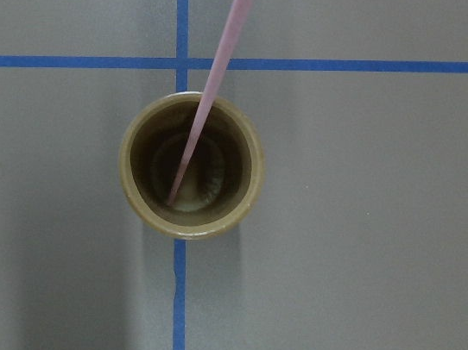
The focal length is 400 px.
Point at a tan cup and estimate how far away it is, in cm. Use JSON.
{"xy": [239, 197], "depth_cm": 23.5}
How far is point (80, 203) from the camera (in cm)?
34.4
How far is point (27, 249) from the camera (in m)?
0.340
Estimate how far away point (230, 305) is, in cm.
34.2
